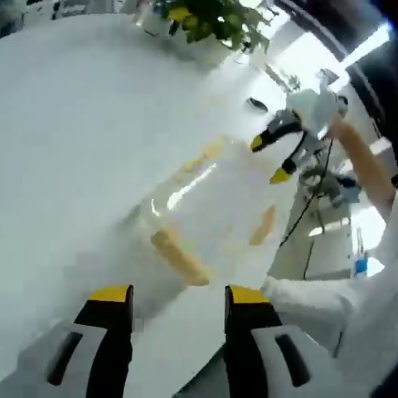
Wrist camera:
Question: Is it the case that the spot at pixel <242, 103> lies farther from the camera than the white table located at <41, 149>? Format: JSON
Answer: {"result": true}

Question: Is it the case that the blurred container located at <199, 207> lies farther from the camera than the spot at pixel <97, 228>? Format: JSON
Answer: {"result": true}

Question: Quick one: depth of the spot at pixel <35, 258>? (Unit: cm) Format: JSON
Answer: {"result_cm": 11.0}

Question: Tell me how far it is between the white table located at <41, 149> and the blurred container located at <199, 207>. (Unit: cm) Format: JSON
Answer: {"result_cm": 23.2}

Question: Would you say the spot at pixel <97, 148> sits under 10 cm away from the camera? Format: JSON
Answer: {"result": false}

